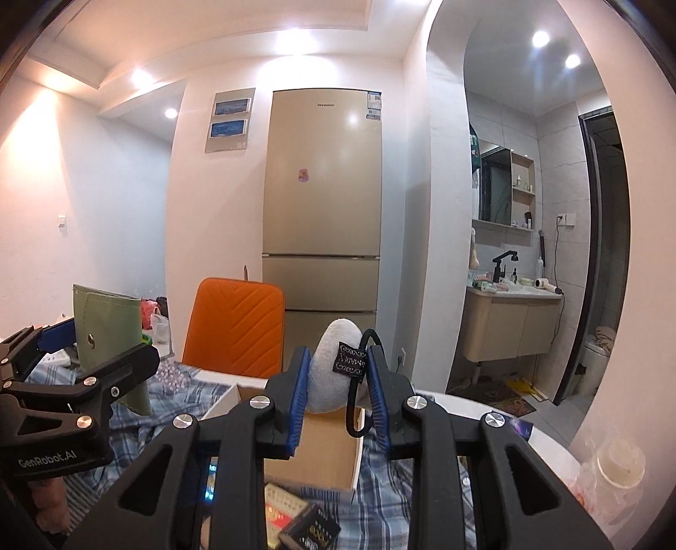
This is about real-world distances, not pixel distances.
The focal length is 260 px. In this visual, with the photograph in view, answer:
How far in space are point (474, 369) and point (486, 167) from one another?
4.853 feet

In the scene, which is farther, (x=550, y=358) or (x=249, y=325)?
(x=550, y=358)

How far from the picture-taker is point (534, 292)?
1.265 meters

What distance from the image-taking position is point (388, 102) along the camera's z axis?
1429mm

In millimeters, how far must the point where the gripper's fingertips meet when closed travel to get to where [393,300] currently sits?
1601

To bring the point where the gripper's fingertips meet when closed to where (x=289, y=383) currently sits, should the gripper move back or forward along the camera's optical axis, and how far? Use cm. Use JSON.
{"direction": "back", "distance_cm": 4.3}

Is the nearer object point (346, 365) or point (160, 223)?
point (346, 365)

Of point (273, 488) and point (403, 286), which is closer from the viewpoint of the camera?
point (273, 488)

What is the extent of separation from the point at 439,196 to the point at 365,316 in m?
0.677

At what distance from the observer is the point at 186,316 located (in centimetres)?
166.8

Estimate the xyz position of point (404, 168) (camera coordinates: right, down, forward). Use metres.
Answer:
(0.429, -0.759, 1.526)

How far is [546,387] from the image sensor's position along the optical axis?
1379 mm

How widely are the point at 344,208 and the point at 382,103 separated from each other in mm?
1017

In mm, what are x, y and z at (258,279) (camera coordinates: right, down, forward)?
(-514, -41, 1624)

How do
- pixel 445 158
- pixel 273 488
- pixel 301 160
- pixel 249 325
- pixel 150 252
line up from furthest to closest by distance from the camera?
pixel 150 252 > pixel 445 158 > pixel 301 160 > pixel 249 325 > pixel 273 488

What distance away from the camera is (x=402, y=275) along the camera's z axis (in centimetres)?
160.7

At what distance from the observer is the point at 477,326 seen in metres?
1.263

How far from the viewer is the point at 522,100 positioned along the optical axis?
1.261 metres

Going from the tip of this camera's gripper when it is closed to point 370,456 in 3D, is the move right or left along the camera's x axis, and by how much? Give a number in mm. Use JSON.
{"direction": "right", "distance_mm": 48}

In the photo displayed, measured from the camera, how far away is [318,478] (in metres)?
0.279

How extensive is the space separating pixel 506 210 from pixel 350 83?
1.405m

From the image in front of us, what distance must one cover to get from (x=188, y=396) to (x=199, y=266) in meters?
1.399

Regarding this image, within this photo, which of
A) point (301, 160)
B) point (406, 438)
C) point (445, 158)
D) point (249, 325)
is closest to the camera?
point (406, 438)

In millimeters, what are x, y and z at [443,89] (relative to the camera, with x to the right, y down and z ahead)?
(572, -1060, 1017)

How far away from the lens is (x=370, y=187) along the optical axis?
1056mm

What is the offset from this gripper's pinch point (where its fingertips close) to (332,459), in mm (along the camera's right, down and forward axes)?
(-9, 218, 189)

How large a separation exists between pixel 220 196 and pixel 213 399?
145.7 centimetres
